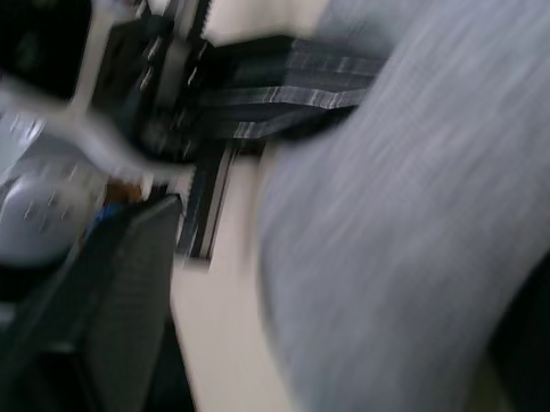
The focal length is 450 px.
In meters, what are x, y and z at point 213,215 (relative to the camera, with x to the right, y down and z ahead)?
(-0.021, 0.003, 0.158)

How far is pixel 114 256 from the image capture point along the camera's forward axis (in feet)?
0.230

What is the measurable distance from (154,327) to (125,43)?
10.4 centimetres

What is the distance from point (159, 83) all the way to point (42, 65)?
0.038 meters

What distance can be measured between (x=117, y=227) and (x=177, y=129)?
0.087 m

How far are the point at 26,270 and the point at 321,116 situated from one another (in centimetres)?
20.8

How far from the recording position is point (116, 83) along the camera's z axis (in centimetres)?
14.9

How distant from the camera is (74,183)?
8.81 inches

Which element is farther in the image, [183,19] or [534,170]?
[183,19]

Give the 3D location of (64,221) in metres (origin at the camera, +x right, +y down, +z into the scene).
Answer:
(-0.107, 0.007, 0.232)

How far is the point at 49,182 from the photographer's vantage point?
220 millimetres

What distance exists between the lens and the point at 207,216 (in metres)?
0.157

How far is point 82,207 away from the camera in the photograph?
231 mm

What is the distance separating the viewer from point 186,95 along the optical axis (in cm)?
16.0

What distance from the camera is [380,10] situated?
0.109 m

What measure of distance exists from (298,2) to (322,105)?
0.119 m

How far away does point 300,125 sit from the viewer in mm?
116

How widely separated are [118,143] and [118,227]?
0.280 ft

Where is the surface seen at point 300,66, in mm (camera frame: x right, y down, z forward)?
(7, -40, 124)
